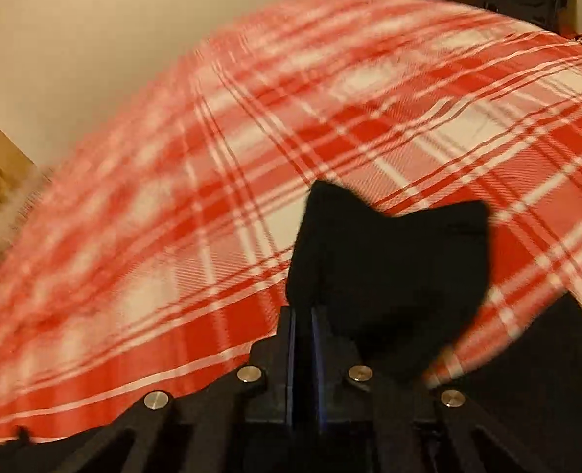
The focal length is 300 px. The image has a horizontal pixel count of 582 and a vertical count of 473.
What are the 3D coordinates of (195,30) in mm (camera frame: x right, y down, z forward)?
(-651, -1373, 1598)

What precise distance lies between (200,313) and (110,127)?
108.6 centimetres

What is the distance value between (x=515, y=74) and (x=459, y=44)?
0.371 ft

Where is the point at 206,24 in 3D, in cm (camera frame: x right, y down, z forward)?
(-57.7, -142.5, 160.3)

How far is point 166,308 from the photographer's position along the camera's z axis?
247mm

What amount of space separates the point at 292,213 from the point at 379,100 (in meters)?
0.163

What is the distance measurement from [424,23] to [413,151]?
0.344 metres

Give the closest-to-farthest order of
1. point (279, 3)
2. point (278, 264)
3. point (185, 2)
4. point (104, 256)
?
point (278, 264), point (104, 256), point (279, 3), point (185, 2)

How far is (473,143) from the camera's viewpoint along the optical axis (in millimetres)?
204

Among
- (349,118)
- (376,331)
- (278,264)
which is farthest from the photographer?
(349,118)

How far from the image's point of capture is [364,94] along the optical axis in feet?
1.013

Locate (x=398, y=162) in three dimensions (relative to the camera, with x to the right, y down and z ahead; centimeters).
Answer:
(8.8, -6.0, 23.1)

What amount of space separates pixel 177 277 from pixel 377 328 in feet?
0.624

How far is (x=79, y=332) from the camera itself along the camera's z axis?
0.306m

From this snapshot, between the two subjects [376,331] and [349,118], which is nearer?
[376,331]

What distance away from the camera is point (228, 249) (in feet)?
0.835

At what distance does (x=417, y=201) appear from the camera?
201 millimetres

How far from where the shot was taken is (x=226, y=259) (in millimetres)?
250

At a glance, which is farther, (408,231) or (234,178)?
(234,178)

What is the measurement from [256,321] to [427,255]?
121 millimetres

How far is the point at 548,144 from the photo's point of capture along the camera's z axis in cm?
16.7

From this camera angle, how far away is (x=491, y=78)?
234 millimetres
